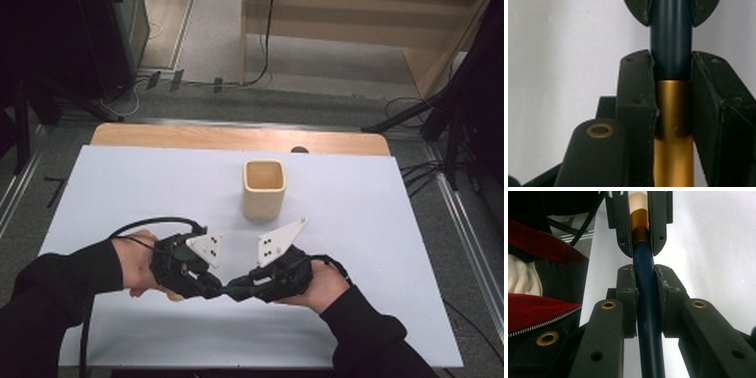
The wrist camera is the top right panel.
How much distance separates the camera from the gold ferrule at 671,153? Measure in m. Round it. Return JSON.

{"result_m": 0.09}

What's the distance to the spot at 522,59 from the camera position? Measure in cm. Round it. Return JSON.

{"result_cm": 20}

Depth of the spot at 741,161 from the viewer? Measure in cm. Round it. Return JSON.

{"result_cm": 8}

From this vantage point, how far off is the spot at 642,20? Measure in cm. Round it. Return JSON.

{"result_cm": 10}

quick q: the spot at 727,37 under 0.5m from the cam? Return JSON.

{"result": true}

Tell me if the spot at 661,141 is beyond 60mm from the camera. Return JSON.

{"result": true}

